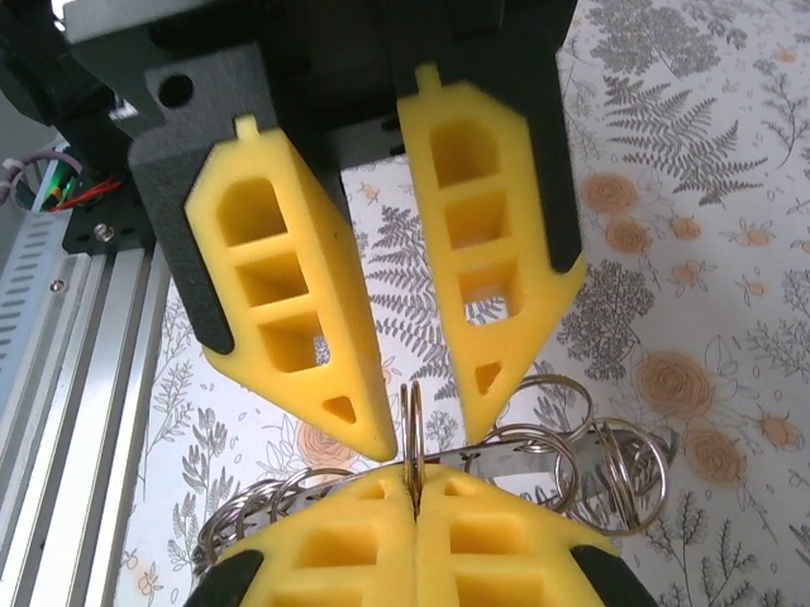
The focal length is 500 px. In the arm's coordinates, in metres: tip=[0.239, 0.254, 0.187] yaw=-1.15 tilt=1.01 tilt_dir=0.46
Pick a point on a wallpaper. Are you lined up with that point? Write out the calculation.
Wallpaper: pixel (685, 329)
Spot straight below the gripper: (437, 569)
Gap right in the picture: about 0.154 m
Gap up in the picture: about 0.123 m
Picture right, in the arm's axes = (cos(yaw), sin(yaw)) = (cos(-1.15), sin(-1.15)) = (0.408, -0.913)
Picture up, in the arm's axes = (-sin(yaw), cos(yaw)) = (0.913, 0.408)
Move = gap right * picture right + gap up * picture up = 0.154 * (0.408, -0.913) + 0.123 * (0.913, 0.408) = (0.175, -0.090) m
Goal = tip + move = (0.239, 0.254) + (0.175, -0.090) = (0.414, 0.164) m
Distance to move = sqrt(0.175^2 + (-0.090)^2) = 0.197 m
Lined up (within 0.02 m)? 0.197 >= 0.02, so no
